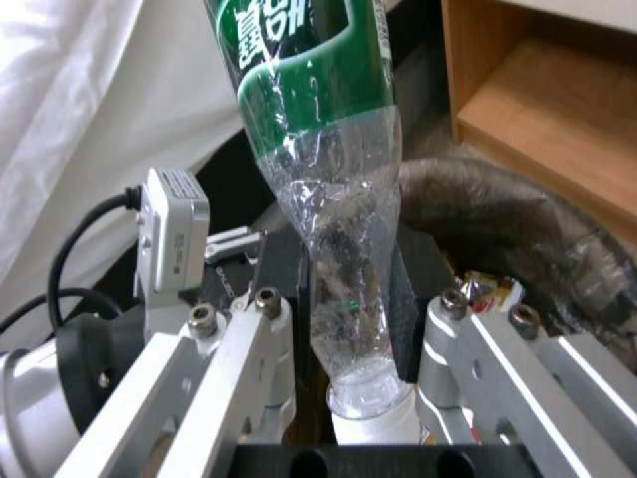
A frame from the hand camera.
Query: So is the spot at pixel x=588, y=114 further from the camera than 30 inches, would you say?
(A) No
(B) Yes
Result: A
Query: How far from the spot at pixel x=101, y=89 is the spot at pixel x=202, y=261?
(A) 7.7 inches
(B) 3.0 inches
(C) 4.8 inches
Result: A
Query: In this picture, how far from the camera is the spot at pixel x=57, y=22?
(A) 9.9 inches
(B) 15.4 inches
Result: A
